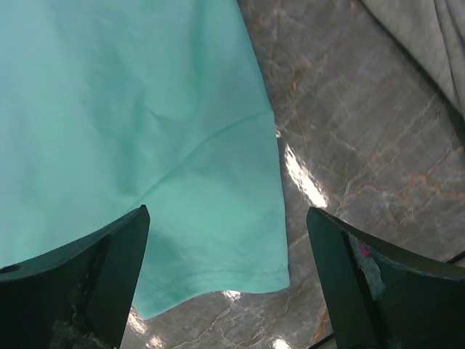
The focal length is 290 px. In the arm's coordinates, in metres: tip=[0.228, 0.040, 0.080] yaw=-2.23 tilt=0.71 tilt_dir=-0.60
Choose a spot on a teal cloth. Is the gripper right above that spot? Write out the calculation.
Teal cloth: at (134, 103)
Spot straight below the gripper: (233, 187)
Gap right in the picture ≈ -0.073 m
Gap up in the picture ≈ 0.063 m
Picture right, in the arm's axes = (cos(yaw), sin(yaw)) = (cos(-2.23), sin(-2.23)) = (-0.612, -0.790)
Picture up, in the arm's axes = (-sin(yaw), cos(yaw)) = (0.790, -0.612)
Move = gap right × picture right + gap up × picture up = -0.073 × (-0.612, -0.790) + 0.063 × (0.790, -0.612) = (0.094, 0.019) m
New position = tip + move = (0.228, 0.040) + (0.094, 0.019) = (0.322, 0.059) m
Length of the move = √(0.094² + 0.019²) = 0.096 m
Lined up (within 0.02 m)? 0.096 ≥ 0.02, so no
